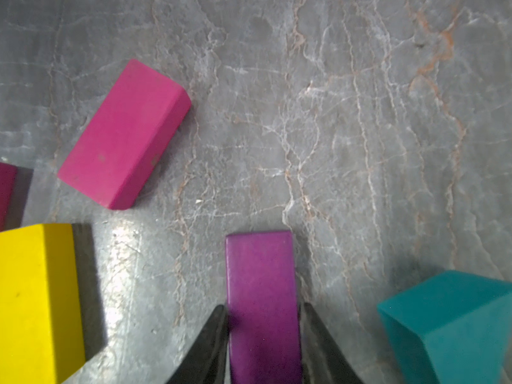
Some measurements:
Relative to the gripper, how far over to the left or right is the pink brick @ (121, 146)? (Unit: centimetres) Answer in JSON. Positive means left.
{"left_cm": 6.3}
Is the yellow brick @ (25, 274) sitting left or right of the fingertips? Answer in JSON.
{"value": "left"}
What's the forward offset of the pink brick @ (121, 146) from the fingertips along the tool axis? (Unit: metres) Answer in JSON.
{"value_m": 0.029}
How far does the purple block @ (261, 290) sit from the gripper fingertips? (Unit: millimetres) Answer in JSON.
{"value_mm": 15}
